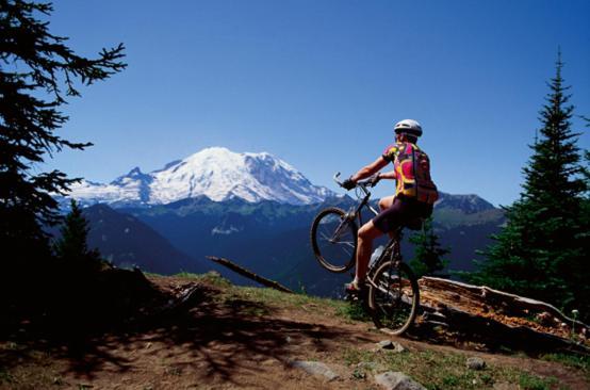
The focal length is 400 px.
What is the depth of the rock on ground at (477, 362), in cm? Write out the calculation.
Edges: (465, 363), (486, 364)
True span ≈ 32.7 cm
Span in pixels = sqrt((486 - 465)^2 + (364 - 363)^2) = 21 px
Depth = focal length * true span / span in pixels = 400 * 32.7 / 21 = 622.9 cm
